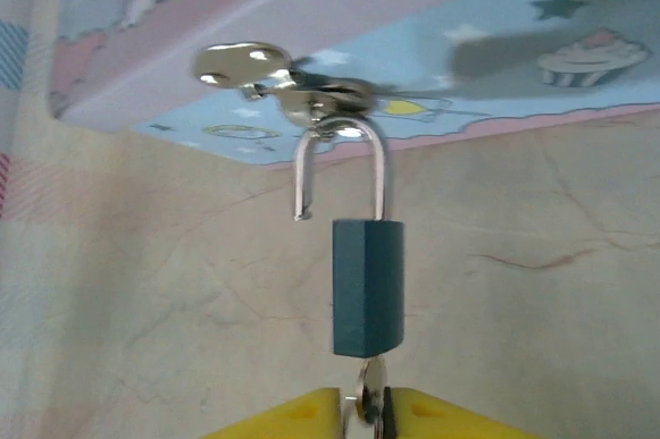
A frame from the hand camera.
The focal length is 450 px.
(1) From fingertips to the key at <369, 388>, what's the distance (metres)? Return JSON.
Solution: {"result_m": 0.010}
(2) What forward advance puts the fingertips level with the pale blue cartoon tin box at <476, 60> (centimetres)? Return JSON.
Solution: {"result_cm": 1.8}
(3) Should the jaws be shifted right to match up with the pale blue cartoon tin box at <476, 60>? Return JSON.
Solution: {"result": true}
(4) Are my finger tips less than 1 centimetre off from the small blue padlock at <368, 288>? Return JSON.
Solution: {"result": false}
